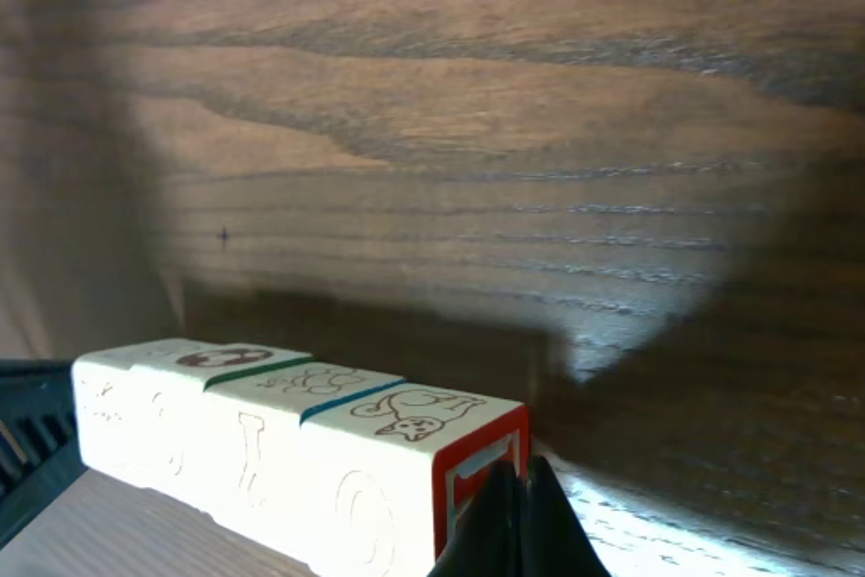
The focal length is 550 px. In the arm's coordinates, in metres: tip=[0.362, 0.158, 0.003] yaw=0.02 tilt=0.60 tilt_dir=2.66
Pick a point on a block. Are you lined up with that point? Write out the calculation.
Block: pixel (403, 447)
Going straight down, the gripper lands at: (541, 473)
Error right in the image ≈ -0.011 m
Error up in the image ≈ 0.013 m
Image right, in the arm's axes = (cos(yaw), sin(yaw)) = (cos(0.02), sin(0.02)) = (1.000, 0.020)
Image up, in the arm's axes = (-sin(yaw), cos(yaw)) = (-0.020, 1.000)
Move = error right × image right + error up × image up = -0.011 × (1.000, 0.020) + 0.013 × (-0.020, 1.000) = (-0.011, 0.013) m
Goal = tip + move = (0.362, 0.158) + (-0.011, 0.013) = (0.351, 0.171) m
Distance to move = √((-0.011)² + 0.013²) = 0.017 m
Lined up (within 0.02 m)? 0.017 < 0.02, so yes
